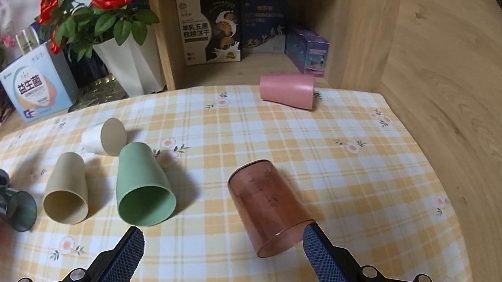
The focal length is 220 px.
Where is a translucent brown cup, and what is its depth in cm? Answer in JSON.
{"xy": [267, 206], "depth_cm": 20.6}
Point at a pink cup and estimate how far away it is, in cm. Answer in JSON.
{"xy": [287, 91], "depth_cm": 38.0}
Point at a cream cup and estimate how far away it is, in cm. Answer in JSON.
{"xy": [67, 188], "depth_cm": 23.2}
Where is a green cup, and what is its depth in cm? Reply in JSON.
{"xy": [142, 185], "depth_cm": 22.0}
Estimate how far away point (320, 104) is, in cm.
41.4
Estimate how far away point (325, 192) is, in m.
0.282
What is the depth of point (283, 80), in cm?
37.6
